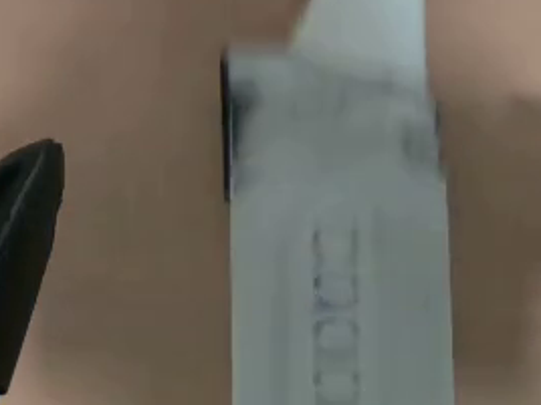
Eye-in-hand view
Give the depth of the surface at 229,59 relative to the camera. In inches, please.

6.0

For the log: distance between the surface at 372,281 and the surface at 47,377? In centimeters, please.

7.9

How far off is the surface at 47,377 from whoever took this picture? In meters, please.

0.156

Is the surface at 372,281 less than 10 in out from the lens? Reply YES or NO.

YES

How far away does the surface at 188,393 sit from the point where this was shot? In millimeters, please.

156

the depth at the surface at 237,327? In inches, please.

5.8

